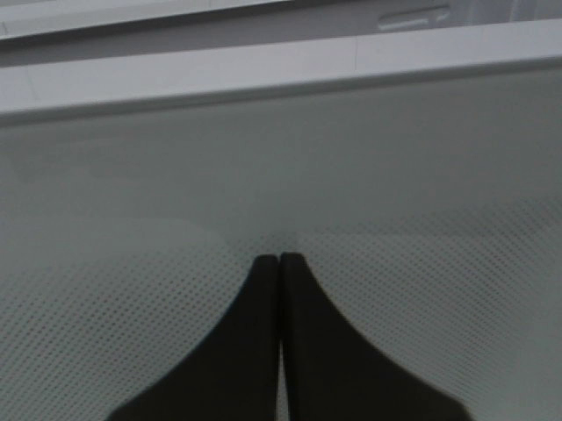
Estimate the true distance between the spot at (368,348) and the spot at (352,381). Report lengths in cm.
1.2 cm
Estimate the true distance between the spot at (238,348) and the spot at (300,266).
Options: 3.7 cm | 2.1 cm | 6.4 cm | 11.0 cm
3.7 cm
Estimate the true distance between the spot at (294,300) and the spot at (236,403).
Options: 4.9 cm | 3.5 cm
3.5 cm
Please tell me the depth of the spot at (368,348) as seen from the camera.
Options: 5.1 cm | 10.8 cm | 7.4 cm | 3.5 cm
7.4 cm
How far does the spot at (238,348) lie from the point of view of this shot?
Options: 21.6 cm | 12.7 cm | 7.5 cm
7.5 cm
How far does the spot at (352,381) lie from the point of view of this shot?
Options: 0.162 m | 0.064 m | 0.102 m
0.064 m
